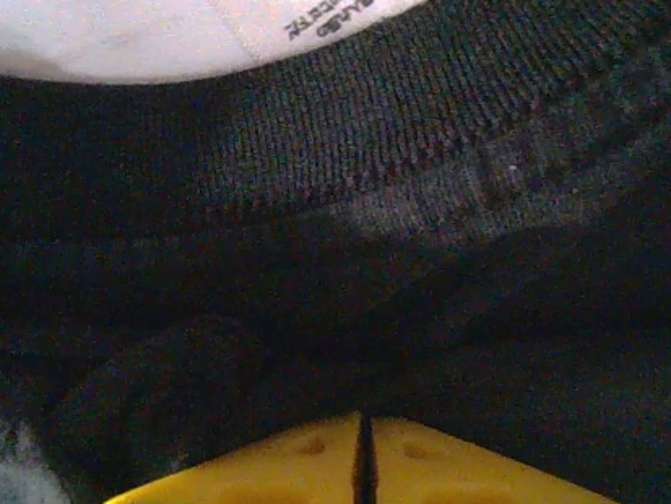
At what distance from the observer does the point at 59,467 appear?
0.267ft

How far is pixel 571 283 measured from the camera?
8.6cm

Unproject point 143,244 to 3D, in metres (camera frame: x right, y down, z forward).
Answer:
(-0.024, -0.001, 0.082)

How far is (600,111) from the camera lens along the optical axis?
74mm

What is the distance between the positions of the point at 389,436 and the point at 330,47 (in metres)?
0.05

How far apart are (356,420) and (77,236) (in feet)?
0.14

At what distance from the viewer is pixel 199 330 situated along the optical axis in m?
0.08

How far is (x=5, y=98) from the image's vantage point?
0.08 m

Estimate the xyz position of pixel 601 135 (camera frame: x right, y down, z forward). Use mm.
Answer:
(32, -14, 75)

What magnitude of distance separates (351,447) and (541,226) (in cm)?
3.6

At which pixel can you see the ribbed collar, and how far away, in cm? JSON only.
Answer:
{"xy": [488, 95], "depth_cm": 7.7}

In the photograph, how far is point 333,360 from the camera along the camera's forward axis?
0.09m

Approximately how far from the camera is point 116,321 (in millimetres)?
88

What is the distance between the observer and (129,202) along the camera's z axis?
0.08 m
